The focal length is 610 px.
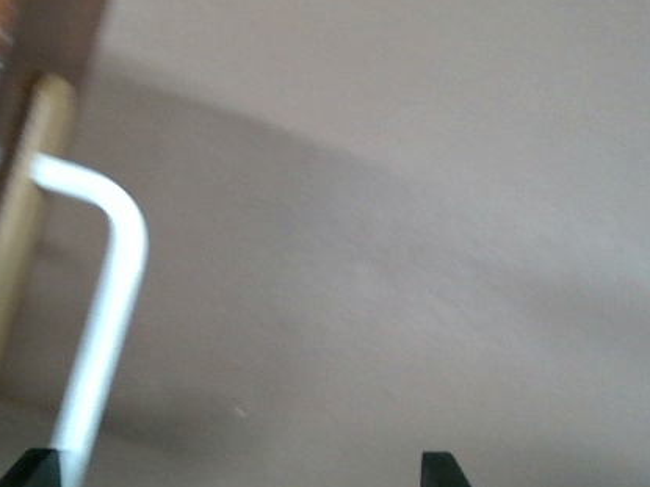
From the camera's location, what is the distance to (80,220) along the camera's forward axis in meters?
0.286

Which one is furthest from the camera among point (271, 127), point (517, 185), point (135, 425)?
point (517, 185)

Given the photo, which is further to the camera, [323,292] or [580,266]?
[580,266]

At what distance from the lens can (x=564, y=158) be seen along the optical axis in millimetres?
335

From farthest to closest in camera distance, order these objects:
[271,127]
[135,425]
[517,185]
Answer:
[517,185] → [271,127] → [135,425]

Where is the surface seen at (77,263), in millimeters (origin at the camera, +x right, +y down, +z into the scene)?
(-119, 10, 285)

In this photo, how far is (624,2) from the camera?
0.348 meters

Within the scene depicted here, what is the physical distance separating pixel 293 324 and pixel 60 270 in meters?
0.116

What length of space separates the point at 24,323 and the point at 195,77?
0.479 ft

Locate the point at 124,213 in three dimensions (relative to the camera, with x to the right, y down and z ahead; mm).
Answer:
(-51, -7, 150)

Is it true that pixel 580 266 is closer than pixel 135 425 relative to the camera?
No

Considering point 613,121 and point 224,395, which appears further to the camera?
point 613,121

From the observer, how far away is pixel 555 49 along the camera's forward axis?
1.111 feet

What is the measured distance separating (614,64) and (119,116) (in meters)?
0.267

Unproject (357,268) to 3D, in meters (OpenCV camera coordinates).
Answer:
(0.016, 0.013, 0.310)

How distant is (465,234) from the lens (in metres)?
0.321

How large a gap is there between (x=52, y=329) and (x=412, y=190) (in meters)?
0.192

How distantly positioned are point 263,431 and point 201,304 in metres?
0.069

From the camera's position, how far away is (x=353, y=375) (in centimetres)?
30.5

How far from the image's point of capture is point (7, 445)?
0.894ft

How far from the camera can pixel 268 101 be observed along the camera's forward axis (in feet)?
1.010

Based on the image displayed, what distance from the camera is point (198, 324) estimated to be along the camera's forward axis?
293mm

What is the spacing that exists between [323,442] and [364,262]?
92 millimetres
